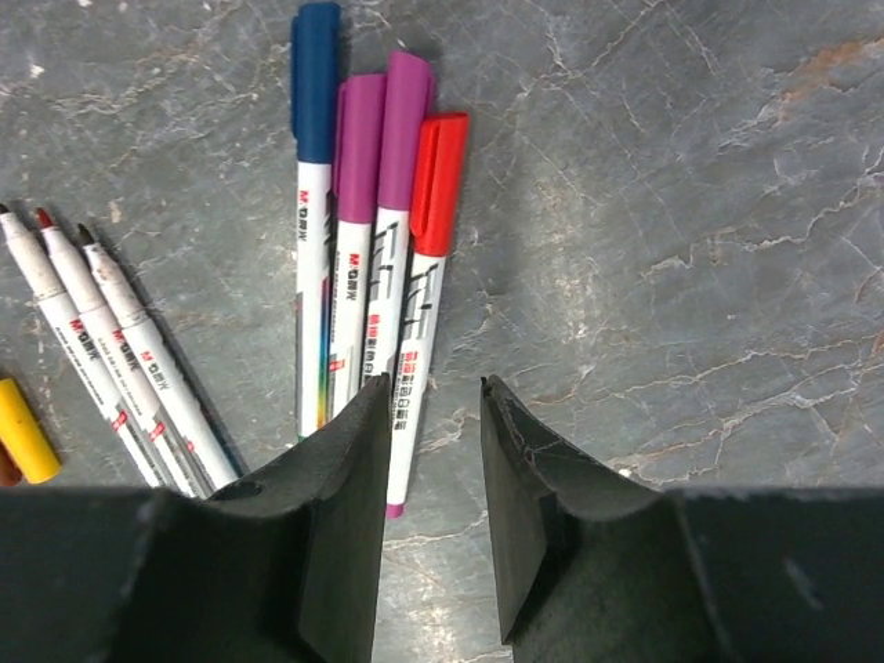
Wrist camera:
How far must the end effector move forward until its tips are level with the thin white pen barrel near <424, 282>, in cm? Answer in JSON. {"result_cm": 3.6}
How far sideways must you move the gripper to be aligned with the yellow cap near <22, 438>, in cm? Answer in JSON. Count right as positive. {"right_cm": -15.4}
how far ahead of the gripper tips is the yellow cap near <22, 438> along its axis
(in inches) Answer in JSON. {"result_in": 0.6}
